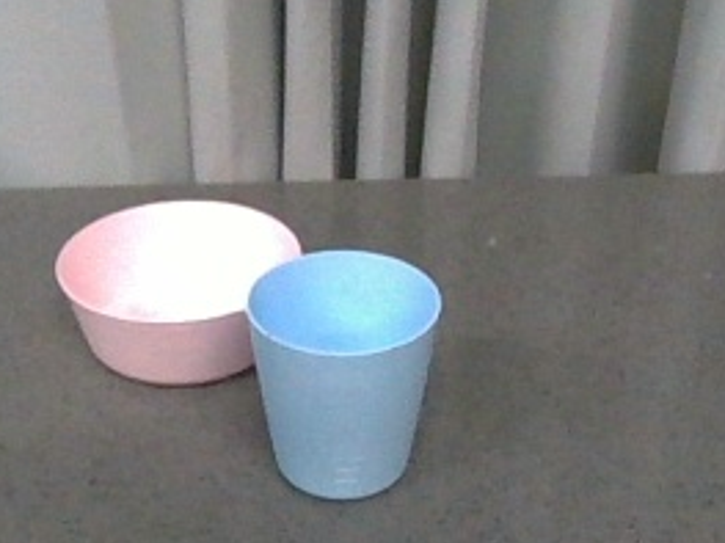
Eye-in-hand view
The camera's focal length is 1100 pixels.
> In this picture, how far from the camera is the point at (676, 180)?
approx. 740 millimetres
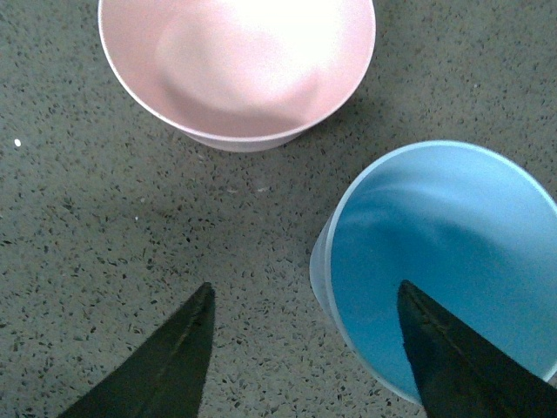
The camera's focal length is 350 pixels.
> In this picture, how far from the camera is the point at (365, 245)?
approx. 179 millimetres
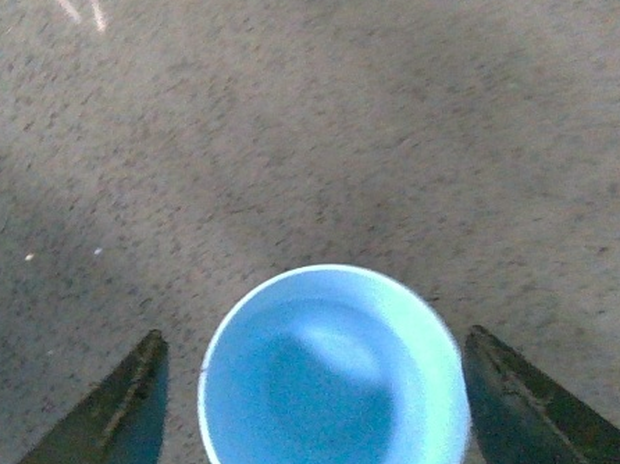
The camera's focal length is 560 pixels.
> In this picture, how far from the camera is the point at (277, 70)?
approx. 295 millimetres
